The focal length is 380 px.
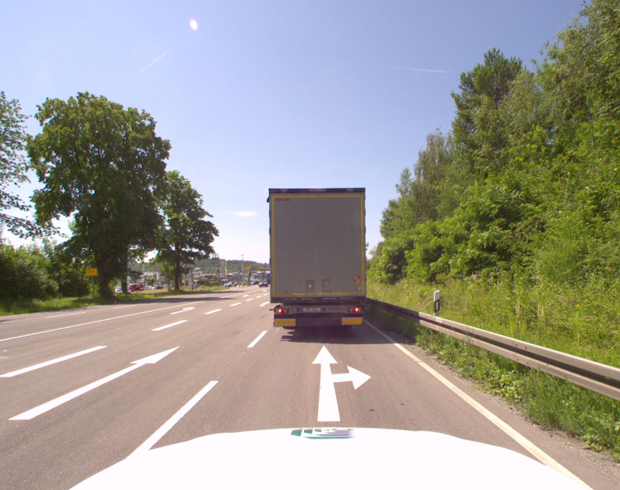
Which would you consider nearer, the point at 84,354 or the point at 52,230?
the point at 84,354

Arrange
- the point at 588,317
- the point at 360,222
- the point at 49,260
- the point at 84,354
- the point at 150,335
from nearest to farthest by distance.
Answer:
the point at 588,317 → the point at 84,354 → the point at 360,222 → the point at 150,335 → the point at 49,260

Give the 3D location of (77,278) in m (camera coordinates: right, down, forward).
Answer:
(-25.06, 3.64, 41.64)

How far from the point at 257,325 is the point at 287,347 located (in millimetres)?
4830

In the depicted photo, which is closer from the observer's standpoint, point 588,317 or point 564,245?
point 588,317

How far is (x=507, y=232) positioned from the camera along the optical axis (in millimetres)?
14513

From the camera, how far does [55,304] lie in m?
28.8

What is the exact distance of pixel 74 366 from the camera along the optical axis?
7096mm

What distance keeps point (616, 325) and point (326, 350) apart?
542 cm

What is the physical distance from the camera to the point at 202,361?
7.34 meters

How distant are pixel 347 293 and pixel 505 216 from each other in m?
9.72

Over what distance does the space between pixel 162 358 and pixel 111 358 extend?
117cm

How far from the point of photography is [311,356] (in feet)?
25.5

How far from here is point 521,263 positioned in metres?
14.2

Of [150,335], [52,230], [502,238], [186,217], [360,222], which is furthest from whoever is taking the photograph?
[186,217]

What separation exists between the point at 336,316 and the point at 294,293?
147 centimetres

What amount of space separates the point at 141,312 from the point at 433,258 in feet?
54.7

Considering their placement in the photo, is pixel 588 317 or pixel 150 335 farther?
pixel 150 335

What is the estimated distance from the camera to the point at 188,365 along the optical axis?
6984 millimetres

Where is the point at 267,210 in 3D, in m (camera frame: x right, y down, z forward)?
(-1.12, -0.85, 10.12)

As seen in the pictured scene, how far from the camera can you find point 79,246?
34794 millimetres

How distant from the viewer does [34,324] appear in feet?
46.8

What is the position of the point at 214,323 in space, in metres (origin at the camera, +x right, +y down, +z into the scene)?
(-3.54, 2.91, 14.02)
